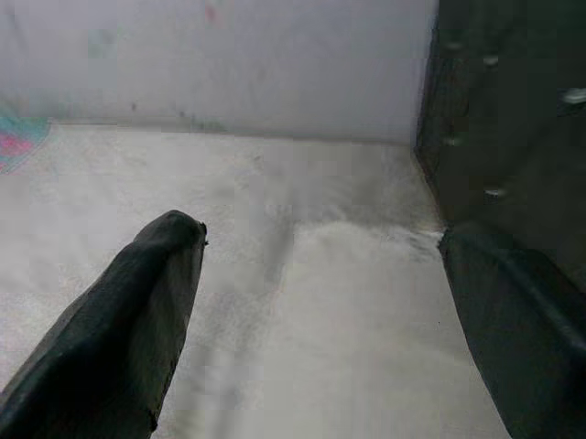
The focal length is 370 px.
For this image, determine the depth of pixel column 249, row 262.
about 722 millimeters

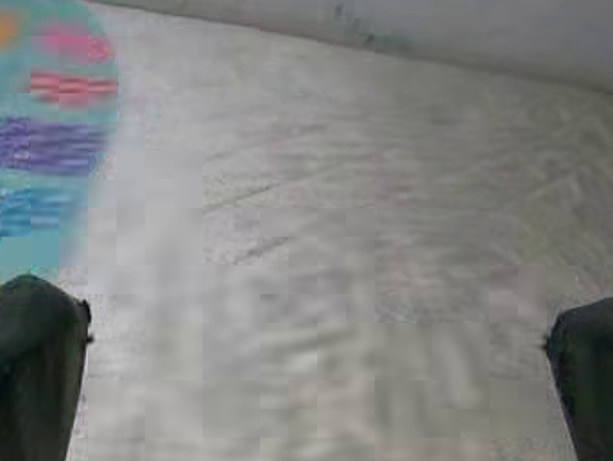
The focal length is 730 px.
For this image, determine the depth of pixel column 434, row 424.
about 616 millimeters

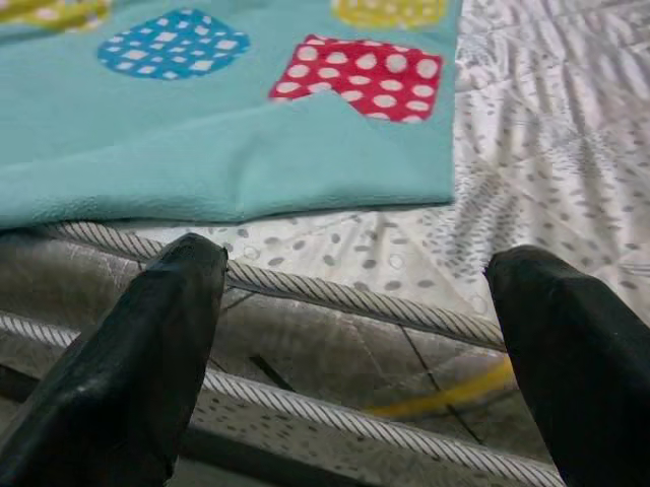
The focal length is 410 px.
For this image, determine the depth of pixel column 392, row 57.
about 390 millimeters

